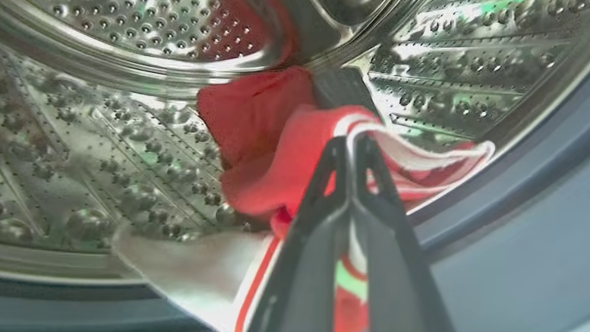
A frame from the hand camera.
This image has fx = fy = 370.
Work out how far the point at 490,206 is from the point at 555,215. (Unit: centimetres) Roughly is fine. 3
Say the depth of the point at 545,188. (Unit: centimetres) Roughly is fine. 18
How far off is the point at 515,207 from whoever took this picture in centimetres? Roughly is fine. 18
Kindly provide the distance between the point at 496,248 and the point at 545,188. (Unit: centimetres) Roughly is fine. 4
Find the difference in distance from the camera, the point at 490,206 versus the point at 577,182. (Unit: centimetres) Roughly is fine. 3
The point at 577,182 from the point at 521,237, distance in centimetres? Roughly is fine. 4
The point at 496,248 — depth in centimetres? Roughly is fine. 18
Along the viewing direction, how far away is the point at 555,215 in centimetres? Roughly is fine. 17
